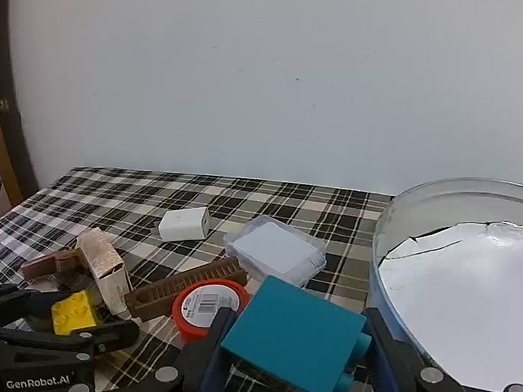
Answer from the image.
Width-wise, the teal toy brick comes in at 4 centimetres.
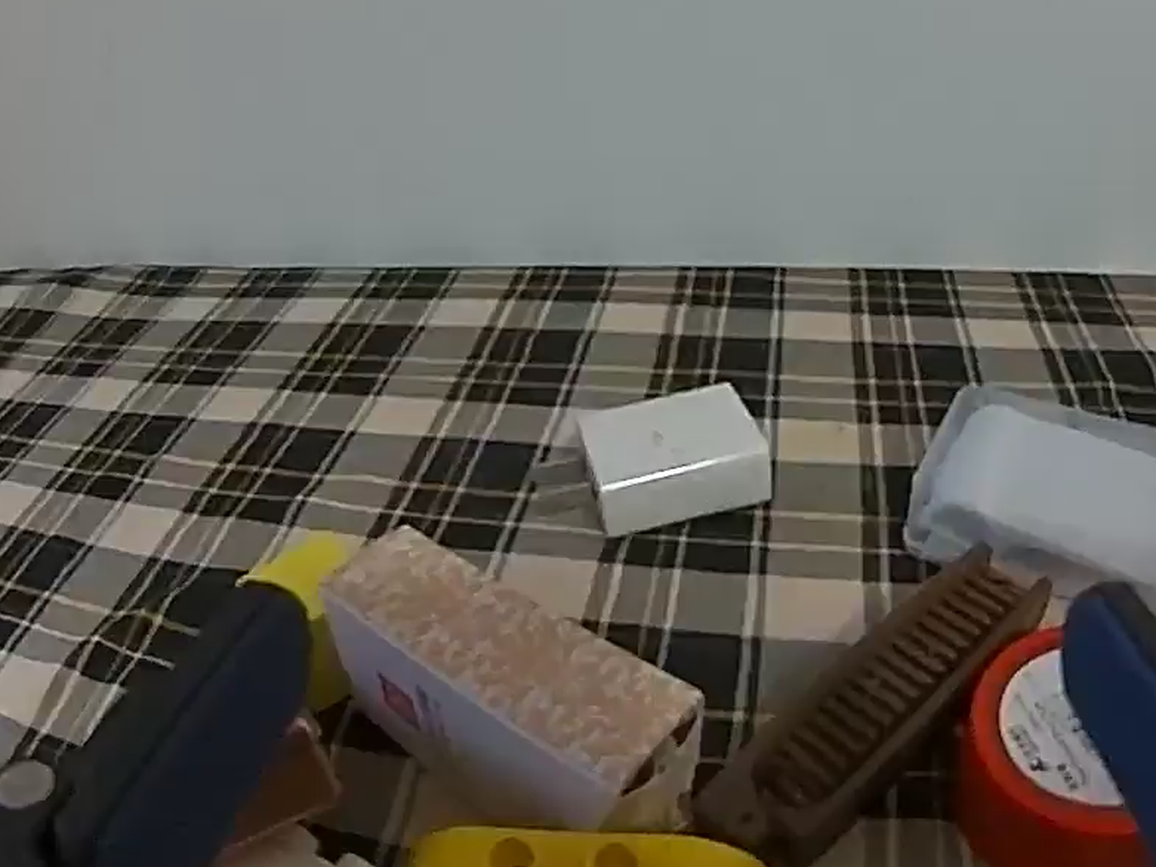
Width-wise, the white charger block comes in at 5 centimetres.
